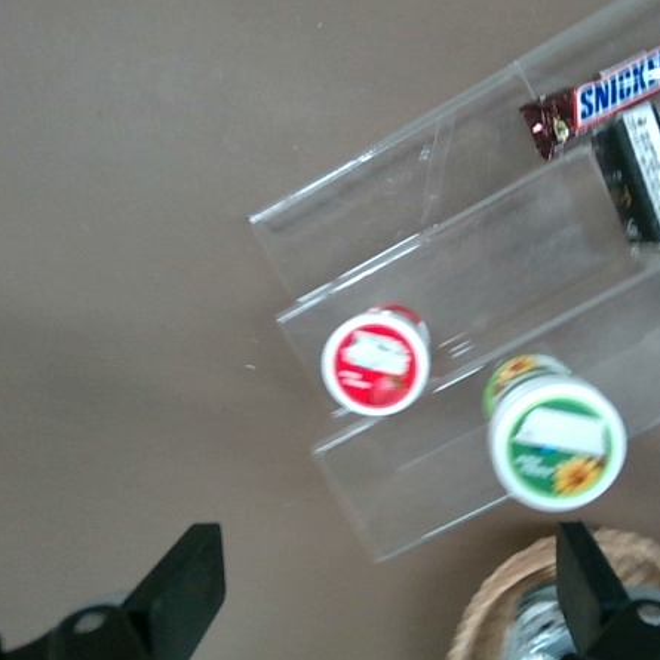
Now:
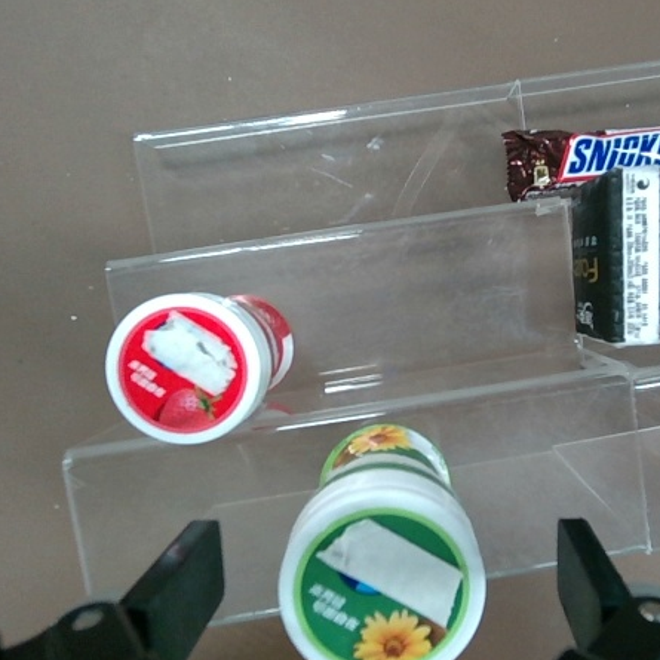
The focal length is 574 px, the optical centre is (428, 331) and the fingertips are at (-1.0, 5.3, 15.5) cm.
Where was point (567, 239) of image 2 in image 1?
[598, 175]
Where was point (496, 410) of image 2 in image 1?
[589, 321]
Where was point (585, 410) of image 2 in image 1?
[654, 299]
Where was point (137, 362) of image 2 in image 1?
[346, 371]
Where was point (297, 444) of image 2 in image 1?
[457, 394]
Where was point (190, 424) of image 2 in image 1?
[393, 399]
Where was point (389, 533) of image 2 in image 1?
[551, 411]
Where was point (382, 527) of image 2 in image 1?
[547, 409]
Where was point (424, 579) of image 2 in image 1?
[583, 432]
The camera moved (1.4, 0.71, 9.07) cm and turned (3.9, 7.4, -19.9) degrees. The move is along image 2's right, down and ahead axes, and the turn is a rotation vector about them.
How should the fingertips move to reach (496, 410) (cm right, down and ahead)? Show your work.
Match in image 1: (589, 321)
Lens distortion: small
With the camera's turn undone = (589, 321) rotated by (-3.9, -7.4, 19.9) degrees = (501, 401)
Parallax in y = 401 - 410 = -9 px, too small to triangulate
Depth ≈ 23.6 cm
Right of the camera = (x - centre x) × depth / focal length = (496 - 428) × 23.6 / 574 = 2.8 cm
Down from the camera = (y - centre y) × depth / focal length = (410 - 331) × 23.6 / 574 = 3.2 cm
From the fingertips = (right, down, depth) - fingertips = (2.8, 3.2, 23.6) - (-1.0, 5.3, 15.5) = (3.8, -2.1, 8.1) cm
Between the fingers? no
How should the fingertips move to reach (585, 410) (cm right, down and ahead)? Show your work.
Match in image 1: (654, 299)
Lens distortion: small, but the parallax is too slight for a reliable depth
Depth ≈ 23.8 cm
Right of the camera = (x - centre x) × depth / focal length = (585 - 428) × 23.8 / 574 = 6.5 cm
Down from the camera = (y - centre y) × depth / focal length = (410 - 331) × 23.8 / 574 = 3.3 cm
From the fingertips = (right, down, depth) - fingertips = (6.5, 3.3, 23.8) - (-1.0, 5.3, 15.5) = (7.5, -2.0, 8.3) cm
Between the fingers? no
